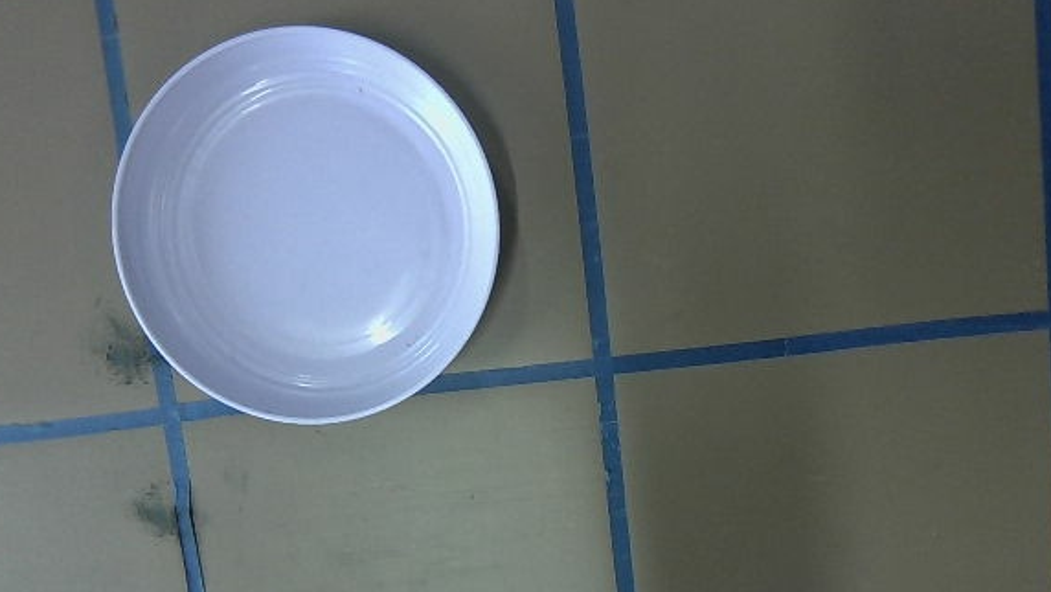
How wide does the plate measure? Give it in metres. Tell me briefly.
From the image, the width of the plate is estimated at 0.198m.

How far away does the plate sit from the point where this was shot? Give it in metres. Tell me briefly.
Measured from the camera, the plate is 0.455m away.

